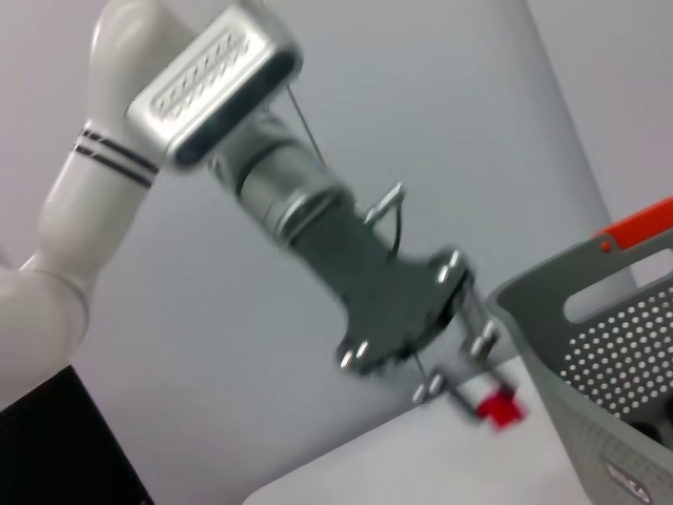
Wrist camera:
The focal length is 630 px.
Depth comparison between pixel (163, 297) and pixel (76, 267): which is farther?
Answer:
pixel (163, 297)
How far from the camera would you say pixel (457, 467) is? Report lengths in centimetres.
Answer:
66.9 cm
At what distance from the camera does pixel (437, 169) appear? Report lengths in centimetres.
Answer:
80.2 cm
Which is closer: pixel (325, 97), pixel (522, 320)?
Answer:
pixel (522, 320)
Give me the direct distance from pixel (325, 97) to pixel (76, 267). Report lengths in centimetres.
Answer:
41.2 cm
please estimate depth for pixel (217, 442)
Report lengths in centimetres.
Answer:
84.5 cm
